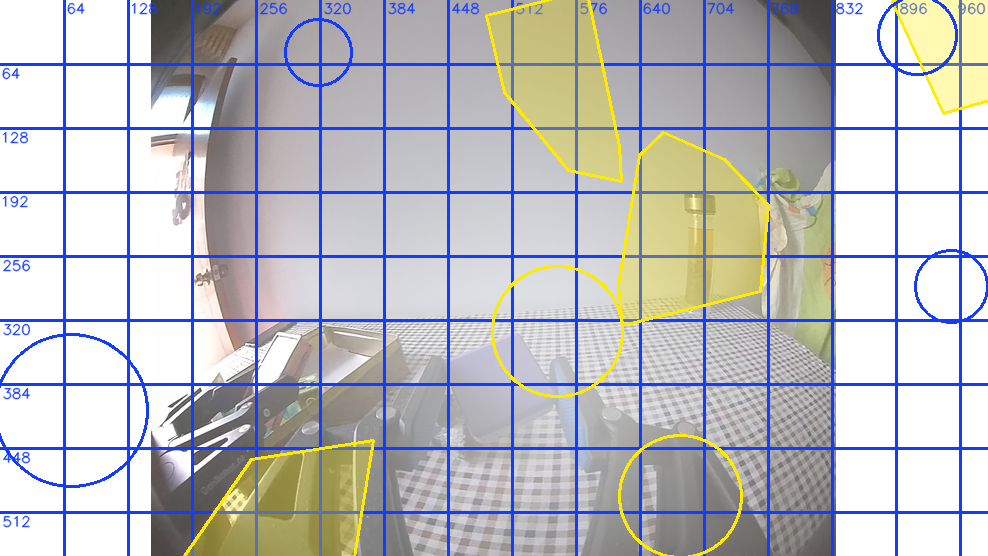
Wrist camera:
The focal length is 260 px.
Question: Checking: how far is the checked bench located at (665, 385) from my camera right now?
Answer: Roughly 23.0 cm.

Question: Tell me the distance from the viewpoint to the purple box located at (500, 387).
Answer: Roughly 10.1 cm.

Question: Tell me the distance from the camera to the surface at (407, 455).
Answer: Roughly 6.1 cm.

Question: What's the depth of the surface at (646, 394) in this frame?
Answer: Roughly 22.5 cm.

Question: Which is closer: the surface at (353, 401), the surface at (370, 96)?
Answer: The surface at (353, 401).

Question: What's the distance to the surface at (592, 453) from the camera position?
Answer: Roughly 6.1 cm.

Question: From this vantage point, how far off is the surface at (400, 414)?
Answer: Roughly 7.4 cm.

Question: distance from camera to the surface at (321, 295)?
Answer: Roughly 56.3 cm.

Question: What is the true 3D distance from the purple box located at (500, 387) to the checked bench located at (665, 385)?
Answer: Roughly 23.1 cm.

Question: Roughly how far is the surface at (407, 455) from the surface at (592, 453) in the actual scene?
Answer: Roughly 5.2 cm.

